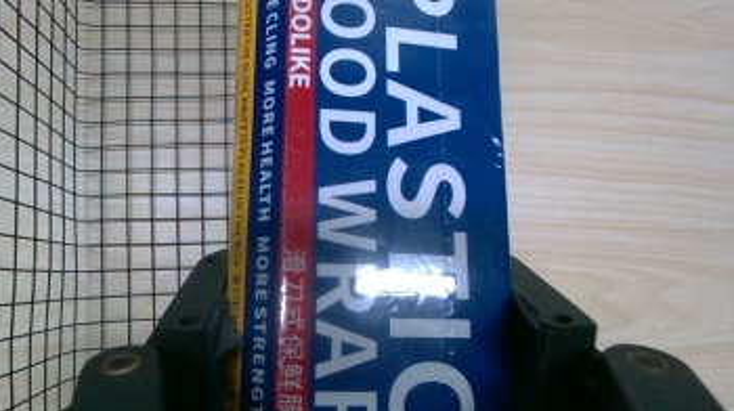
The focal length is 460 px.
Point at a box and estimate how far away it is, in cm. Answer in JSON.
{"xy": [372, 288], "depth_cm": 7.8}
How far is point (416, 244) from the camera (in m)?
0.08
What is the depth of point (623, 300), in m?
0.26
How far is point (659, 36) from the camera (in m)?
0.27
